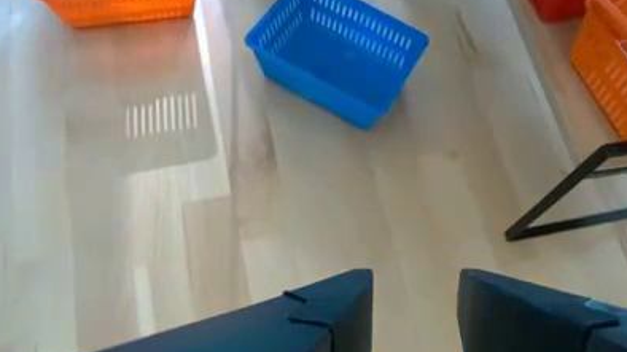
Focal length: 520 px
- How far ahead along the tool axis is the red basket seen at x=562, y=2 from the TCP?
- The remaining forward travel before the fingers are even with the red basket seen at x=562, y=2 is 35.9 cm.
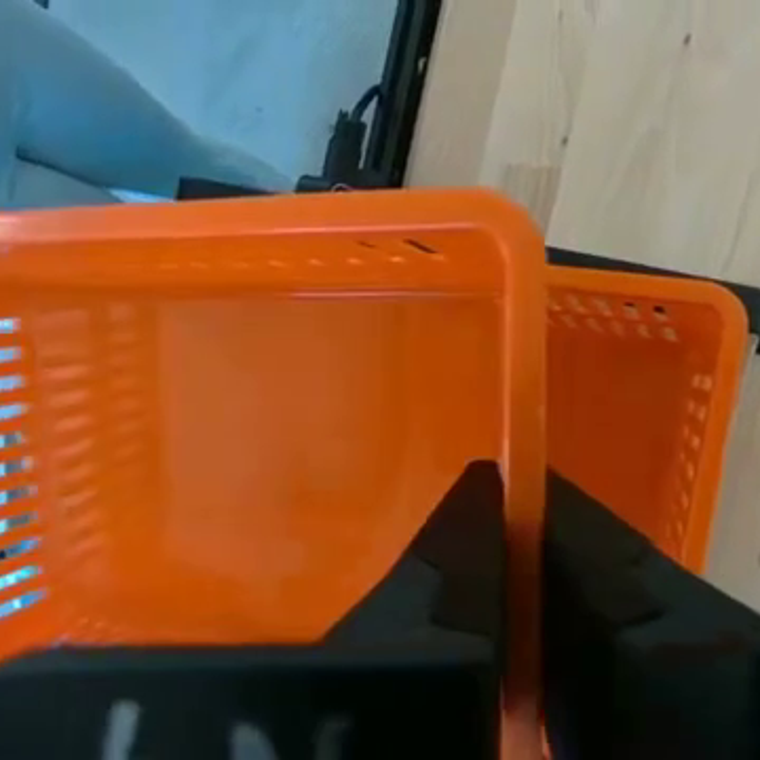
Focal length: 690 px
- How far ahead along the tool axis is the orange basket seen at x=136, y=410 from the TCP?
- The remaining forward travel before the fingers are even with the orange basket seen at x=136, y=410 is 10.4 cm.
